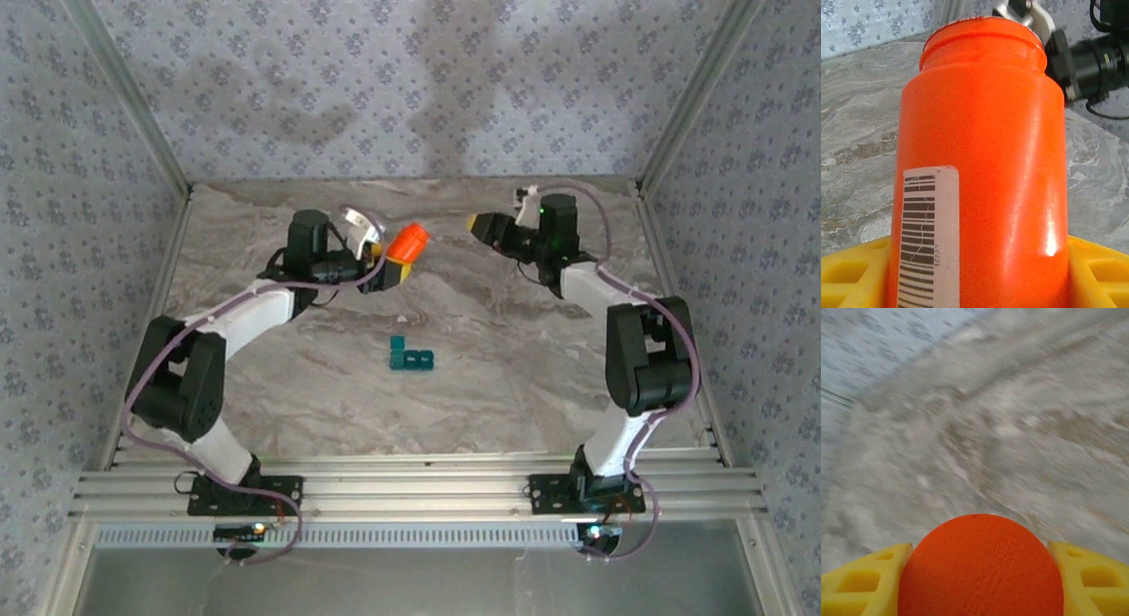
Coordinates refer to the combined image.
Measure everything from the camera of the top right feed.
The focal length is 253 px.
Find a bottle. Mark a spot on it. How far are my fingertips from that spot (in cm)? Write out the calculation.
Where the fingertips would meet: at (977, 248), depth ≈ 9.3 cm
Bottle: at (983, 161), depth ≈ 5.9 cm
Forward = object depth − fingertip depth = 5.9 − 9.3 = -3.4 cm
Right of the fingertips ≈ 0.1 cm
Down from the fingertips ≈ -3.3 cm
Straight-line distance = √(forward² + right² + down²) = √((-3.4)² + 0.1² + (-3.3)²) = 4.7 cm
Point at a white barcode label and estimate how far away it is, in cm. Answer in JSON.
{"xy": [926, 237], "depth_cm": 5.9}
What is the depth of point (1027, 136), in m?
0.062
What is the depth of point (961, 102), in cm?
6.1
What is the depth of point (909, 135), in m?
0.067
